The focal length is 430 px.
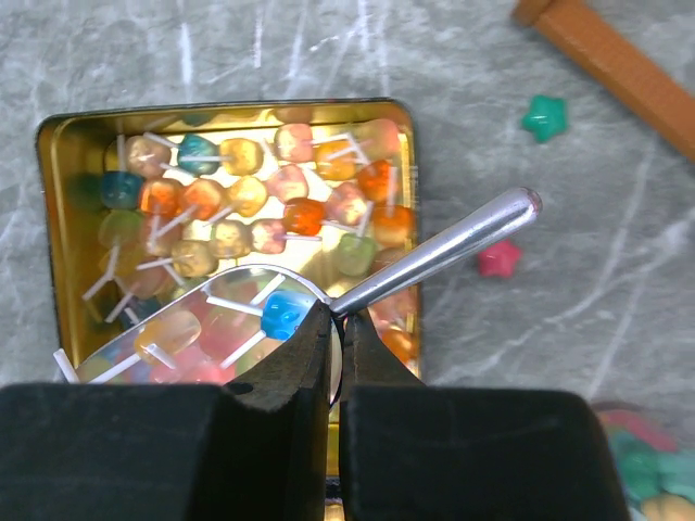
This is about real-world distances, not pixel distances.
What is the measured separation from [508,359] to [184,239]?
19.3 cm

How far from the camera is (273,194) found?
22.7 cm

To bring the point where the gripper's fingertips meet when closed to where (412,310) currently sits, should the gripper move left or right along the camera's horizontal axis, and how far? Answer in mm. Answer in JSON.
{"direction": "right", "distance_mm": 34}

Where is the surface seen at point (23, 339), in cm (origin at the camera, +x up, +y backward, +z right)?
(-4.9, -25.7, -20.2)

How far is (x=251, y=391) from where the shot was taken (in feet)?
0.241

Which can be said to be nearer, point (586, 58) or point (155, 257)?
point (586, 58)

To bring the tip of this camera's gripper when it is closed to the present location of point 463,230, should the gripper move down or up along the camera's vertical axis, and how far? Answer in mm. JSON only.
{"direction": "up", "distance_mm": 25}

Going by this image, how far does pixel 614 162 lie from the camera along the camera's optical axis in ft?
0.746

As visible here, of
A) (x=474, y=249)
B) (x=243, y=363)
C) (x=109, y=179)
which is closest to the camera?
(x=474, y=249)

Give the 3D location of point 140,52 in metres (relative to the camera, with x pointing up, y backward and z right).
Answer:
(0.114, -0.234, -0.119)

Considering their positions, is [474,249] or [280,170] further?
[280,170]

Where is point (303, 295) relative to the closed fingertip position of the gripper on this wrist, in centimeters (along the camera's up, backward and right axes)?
(0.5, -0.1, -1.3)

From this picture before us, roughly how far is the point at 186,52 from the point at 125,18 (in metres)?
0.038

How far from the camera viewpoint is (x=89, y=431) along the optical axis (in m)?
0.032

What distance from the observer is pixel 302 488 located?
0.066 meters

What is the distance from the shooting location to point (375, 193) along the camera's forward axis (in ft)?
0.729

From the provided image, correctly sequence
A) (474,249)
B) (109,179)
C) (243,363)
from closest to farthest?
1. (474,249)
2. (243,363)
3. (109,179)

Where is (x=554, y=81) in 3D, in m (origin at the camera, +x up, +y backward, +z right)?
(0.093, -0.224, 0.105)

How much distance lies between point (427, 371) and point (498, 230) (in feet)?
0.519

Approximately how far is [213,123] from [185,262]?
2.98 inches

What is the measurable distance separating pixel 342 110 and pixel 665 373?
229 millimetres

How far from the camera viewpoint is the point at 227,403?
0.123 ft

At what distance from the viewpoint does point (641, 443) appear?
202 millimetres

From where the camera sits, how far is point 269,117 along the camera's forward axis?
0.681 feet

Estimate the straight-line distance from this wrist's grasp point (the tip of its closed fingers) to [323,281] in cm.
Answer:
9.1

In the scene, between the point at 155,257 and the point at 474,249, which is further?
the point at 155,257

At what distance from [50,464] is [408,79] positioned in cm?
23.2
